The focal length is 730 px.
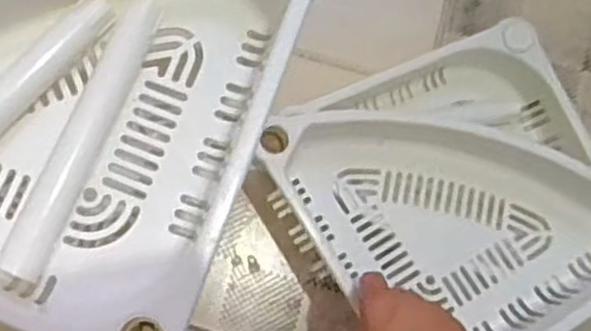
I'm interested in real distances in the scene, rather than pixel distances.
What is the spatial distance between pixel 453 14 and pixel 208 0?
1.395 ft

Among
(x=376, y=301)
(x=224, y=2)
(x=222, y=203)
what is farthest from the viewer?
(x=376, y=301)

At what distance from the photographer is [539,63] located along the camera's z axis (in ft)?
2.52

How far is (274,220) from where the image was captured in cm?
73.8

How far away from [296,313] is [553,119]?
32.9 centimetres

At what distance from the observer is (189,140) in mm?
461

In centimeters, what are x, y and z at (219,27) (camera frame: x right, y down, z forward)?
(-5.0, -9.2, 47.6)

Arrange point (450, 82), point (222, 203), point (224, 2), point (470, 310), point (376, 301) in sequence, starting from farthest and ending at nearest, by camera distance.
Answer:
1. point (450, 82)
2. point (470, 310)
3. point (376, 301)
4. point (224, 2)
5. point (222, 203)

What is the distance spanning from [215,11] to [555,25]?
497 mm

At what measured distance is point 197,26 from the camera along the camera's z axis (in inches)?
18.66

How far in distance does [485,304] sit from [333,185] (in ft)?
0.57

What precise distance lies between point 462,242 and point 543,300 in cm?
8.5

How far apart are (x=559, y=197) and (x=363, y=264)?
0.655ft

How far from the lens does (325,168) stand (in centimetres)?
70.5

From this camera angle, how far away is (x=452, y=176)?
739 millimetres

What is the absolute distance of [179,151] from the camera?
459 mm

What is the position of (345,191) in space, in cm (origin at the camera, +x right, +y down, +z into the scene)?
(4.5, 2.4, 70.8)

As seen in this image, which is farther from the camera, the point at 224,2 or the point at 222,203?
the point at 224,2

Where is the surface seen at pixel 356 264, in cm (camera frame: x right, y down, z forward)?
(5.3, 9.0, 69.6)

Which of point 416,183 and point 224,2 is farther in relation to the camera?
point 416,183

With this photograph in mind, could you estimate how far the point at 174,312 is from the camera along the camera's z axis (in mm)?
393

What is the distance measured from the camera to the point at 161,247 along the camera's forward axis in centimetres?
44.6
